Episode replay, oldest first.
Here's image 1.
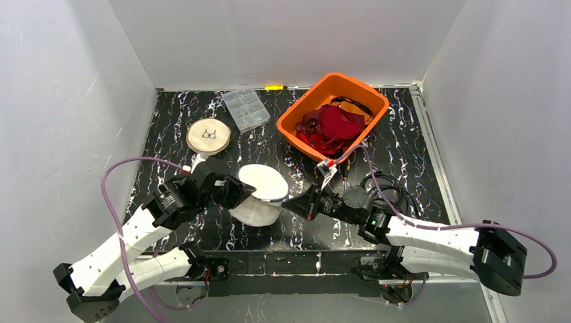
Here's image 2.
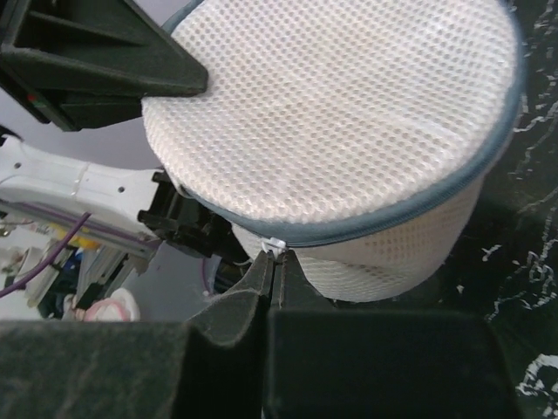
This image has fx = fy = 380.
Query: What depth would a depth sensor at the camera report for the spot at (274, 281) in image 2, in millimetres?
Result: The picture puts the spot at (274, 281) in image 2 at a depth of 115 millimetres.
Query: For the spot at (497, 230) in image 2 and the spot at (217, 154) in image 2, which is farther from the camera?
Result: Of the pair the spot at (497, 230) in image 2 and the spot at (217, 154) in image 2, the one farther out is the spot at (497, 230) in image 2.
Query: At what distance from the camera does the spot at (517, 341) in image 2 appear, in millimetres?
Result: The range from the camera to the spot at (517, 341) in image 2 is 235 millimetres.
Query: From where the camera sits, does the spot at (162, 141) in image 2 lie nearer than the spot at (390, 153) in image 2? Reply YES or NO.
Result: NO
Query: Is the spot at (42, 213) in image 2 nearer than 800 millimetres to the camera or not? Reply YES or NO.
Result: YES
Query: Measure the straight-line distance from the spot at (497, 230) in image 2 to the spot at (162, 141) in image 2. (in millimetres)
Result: The direct distance between the spot at (497, 230) in image 2 and the spot at (162, 141) in image 2 works out to 243 millimetres.
